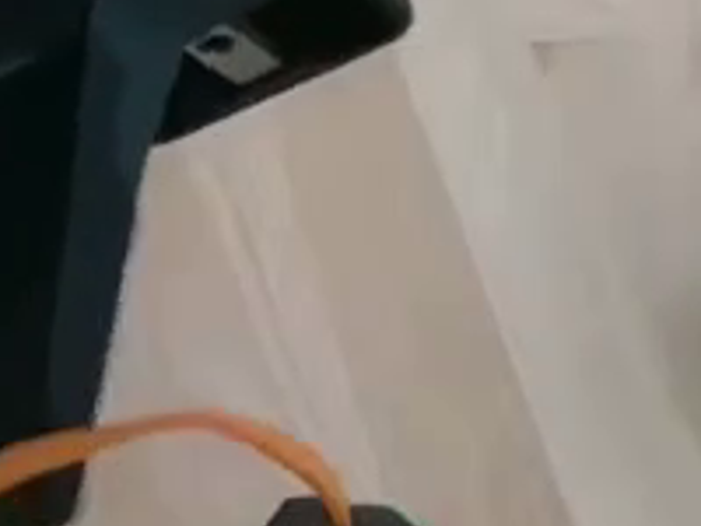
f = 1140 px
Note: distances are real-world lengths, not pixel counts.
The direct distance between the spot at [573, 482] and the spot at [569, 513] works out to 0.4 in.
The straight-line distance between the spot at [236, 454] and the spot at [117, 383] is 1.4 in.
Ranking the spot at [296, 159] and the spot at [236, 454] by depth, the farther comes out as the spot at [296, 159].
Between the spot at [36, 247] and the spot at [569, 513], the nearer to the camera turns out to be the spot at [36, 247].
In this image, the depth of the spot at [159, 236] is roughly 12.0 in.
